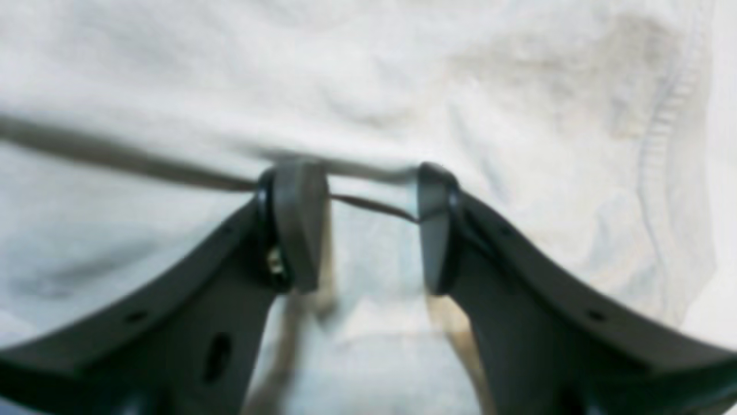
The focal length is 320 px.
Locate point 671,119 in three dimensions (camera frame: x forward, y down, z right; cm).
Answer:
(12.4, -3.5, 12.0)

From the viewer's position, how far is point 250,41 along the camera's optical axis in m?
0.112

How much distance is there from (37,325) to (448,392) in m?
0.137

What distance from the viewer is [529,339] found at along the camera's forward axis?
0.063m

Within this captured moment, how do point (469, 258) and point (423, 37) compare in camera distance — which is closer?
point (469, 258)

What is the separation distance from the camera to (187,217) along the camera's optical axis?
104 millimetres

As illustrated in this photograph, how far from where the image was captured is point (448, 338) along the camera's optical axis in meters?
0.110

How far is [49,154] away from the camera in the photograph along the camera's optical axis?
9.6 cm

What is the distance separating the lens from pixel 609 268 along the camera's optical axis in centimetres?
11.3

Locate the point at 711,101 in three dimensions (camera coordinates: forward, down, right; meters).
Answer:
(0.124, -0.043, 0.138)

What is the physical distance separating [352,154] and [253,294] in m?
0.053

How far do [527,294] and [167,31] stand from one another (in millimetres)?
134

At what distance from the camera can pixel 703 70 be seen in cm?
12.3

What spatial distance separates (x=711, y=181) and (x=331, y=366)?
166mm

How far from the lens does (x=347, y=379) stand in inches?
4.23

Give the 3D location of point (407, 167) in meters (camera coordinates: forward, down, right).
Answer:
(0.108, -0.014, 0.013)

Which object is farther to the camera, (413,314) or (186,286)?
(413,314)

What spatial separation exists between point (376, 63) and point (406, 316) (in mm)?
91

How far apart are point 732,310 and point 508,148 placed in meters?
0.115

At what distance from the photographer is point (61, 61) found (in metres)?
0.096
